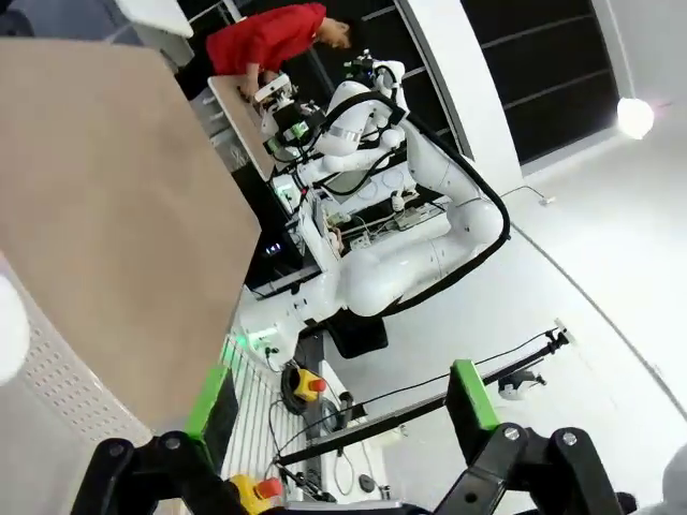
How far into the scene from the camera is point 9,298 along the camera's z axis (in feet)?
0.381

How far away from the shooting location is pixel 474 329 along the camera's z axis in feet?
10.729

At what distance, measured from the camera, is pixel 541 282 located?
331.1 centimetres

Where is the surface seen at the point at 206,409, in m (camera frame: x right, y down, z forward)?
(-0.042, 0.045, 0.110)

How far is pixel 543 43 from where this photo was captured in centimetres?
406.9

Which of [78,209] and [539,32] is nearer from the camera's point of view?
[78,209]

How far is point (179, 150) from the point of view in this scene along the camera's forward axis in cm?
76.1

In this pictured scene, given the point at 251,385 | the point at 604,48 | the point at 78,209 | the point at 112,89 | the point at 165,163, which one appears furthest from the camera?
the point at 604,48

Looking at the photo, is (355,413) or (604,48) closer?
(355,413)

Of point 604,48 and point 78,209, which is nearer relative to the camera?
point 78,209

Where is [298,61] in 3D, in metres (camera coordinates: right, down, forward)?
(-0.513, -2.421, 4.186)

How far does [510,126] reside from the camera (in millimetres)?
4648

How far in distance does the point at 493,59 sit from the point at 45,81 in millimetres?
5005

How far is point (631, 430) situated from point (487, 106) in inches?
152.65

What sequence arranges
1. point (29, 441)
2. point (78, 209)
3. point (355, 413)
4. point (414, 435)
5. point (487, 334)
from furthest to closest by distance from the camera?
point (487, 334)
point (414, 435)
point (355, 413)
point (78, 209)
point (29, 441)

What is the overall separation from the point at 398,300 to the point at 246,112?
5.248ft

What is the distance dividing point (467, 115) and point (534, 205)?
4.483 feet

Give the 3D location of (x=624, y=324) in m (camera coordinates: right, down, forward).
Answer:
(2.266, 0.483, 2.511)

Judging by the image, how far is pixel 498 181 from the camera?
4.839 meters

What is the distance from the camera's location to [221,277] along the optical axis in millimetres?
717

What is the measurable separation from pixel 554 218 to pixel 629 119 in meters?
1.671

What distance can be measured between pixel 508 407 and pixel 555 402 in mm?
357

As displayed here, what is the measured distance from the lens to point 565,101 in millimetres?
4509
